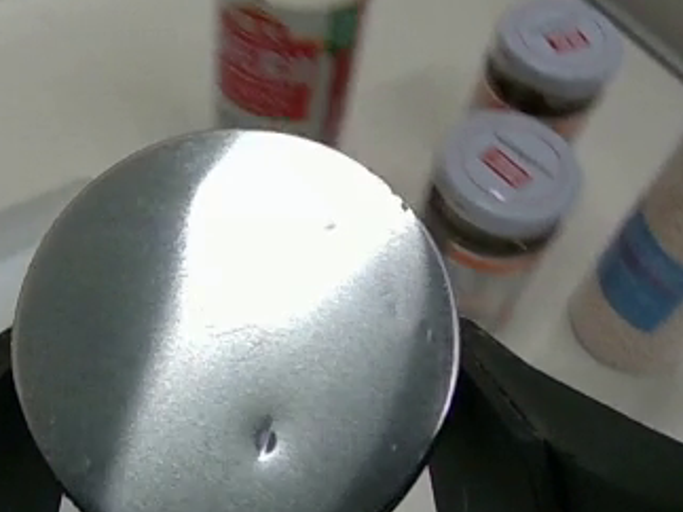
Prompt: Depth reading at the surface at [571, 460]? In inches, please. Reply in plain English.
Response: The z-distance from the camera to the surface at [571, 460] is 3.1 inches.

Prompt: How far from the surface at [34, 263] is the silver-lidded shaker @ [237, 314]? In inches, please. Reply in plain English.
Response: From the silver-lidded shaker @ [237, 314] to the surface at [34, 263] it is 1.0 inches.

Prompt: what is distance between the surface at [466, 426] and the surface at [15, 15]
In inches, please. Reply in plain English.
Response: The distance separating the surface at [466, 426] and the surface at [15, 15] is roughly 18.0 inches.

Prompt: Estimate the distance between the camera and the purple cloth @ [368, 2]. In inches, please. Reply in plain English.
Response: I can't see the purple cloth here.

